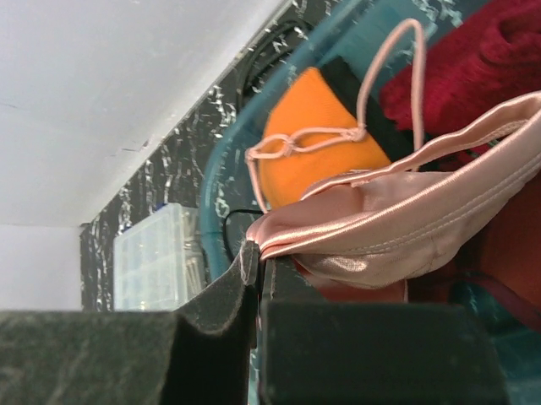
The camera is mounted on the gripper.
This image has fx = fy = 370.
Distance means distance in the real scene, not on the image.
dist the spot at pixel x=528, y=386 to the spot at pixel x=113, y=218 - 74 cm
estimated depth of the spot at pixel x=528, y=386 - 15 cm
deeper of the spot at pixel x=496, y=217 and the spot at pixel x=331, y=212 - the spot at pixel x=496, y=217
